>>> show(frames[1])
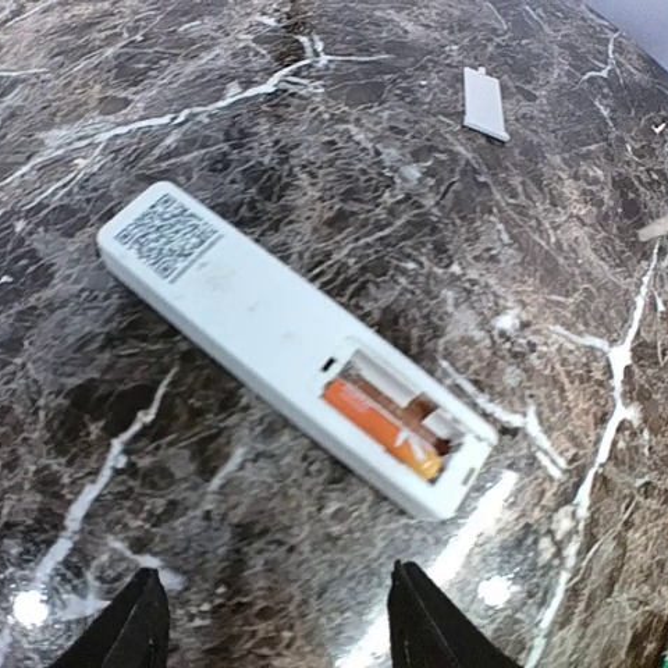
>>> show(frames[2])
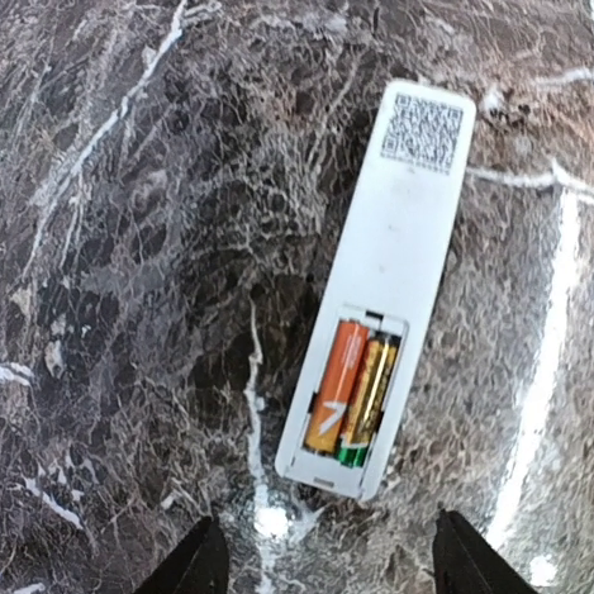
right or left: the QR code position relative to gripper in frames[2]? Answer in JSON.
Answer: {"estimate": "right"}
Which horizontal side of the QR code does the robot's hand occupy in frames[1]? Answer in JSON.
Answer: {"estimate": "right"}
